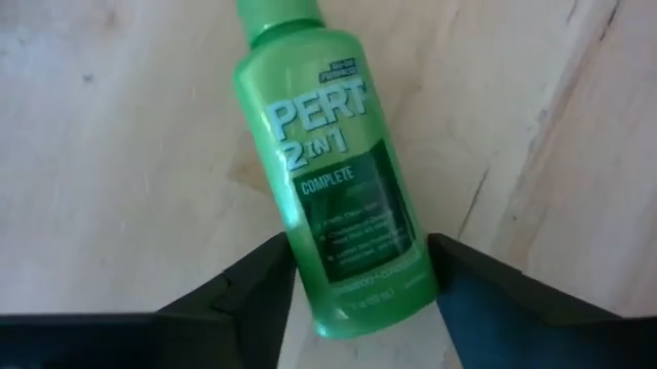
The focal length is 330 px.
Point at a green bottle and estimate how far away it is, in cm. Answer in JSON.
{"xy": [344, 195], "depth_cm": 7.6}
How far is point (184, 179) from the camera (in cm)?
10.2
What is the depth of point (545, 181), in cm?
10.2
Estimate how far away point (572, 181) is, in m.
0.102
